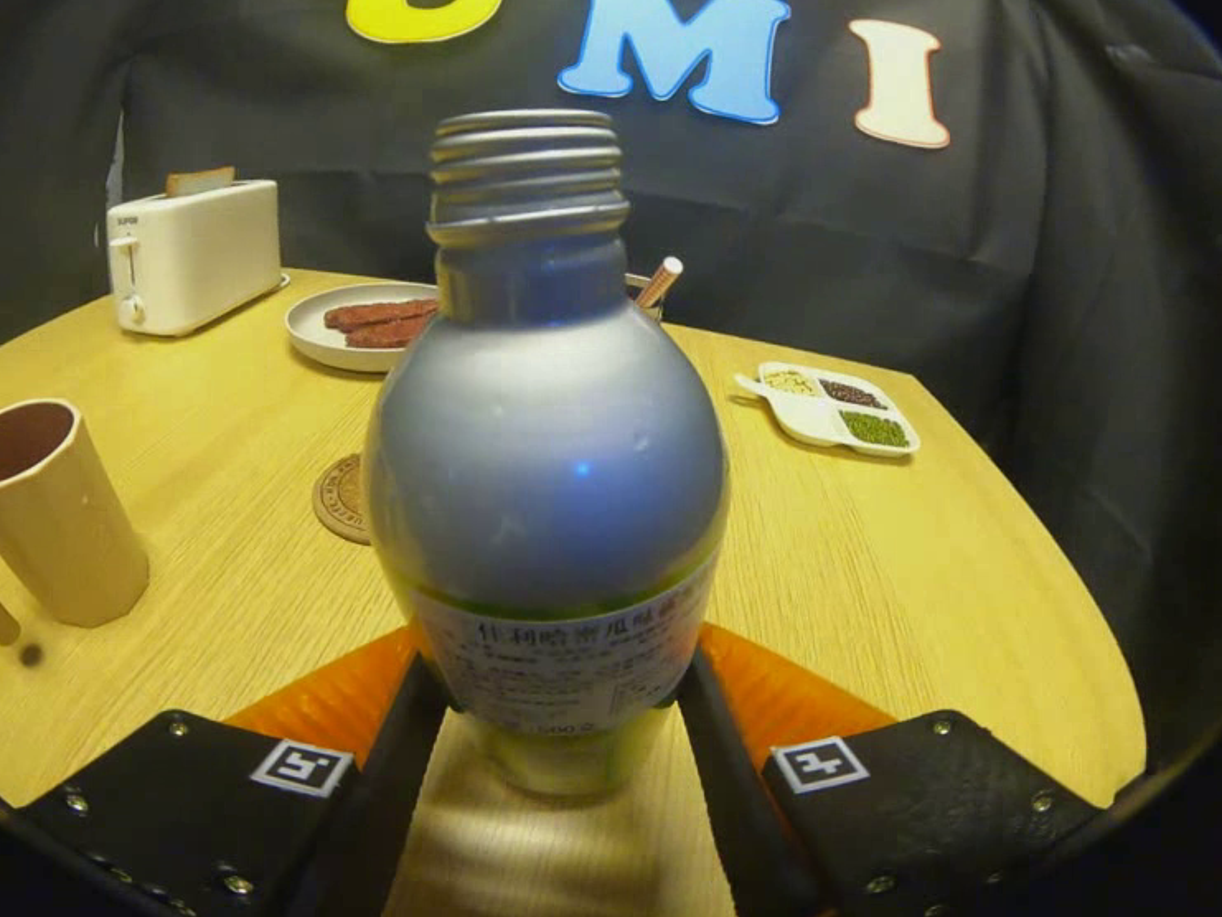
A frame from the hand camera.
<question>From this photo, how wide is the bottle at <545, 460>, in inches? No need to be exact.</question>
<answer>2</answer>
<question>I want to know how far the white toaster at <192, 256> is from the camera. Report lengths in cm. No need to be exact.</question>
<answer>45</answer>
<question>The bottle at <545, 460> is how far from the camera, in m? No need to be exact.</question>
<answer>0.07</answer>
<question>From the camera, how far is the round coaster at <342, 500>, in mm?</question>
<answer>290</answer>
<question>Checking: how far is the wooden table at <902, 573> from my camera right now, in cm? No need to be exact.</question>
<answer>28</answer>
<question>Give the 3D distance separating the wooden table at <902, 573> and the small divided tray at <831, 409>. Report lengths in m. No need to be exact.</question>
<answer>0.21</answer>
